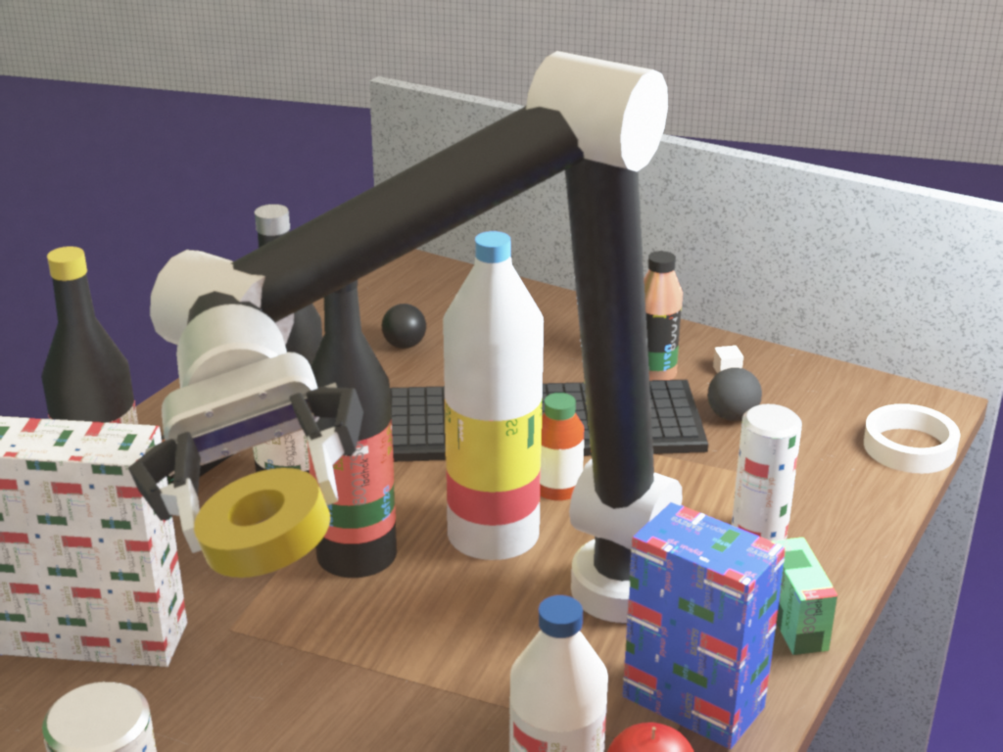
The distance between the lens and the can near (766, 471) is 132 cm.
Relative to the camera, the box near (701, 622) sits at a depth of 111 cm.
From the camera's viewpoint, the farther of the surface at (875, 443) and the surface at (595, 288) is the surface at (875, 443).
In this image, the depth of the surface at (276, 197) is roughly 374 cm.
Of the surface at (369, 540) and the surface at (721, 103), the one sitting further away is the surface at (721, 103).
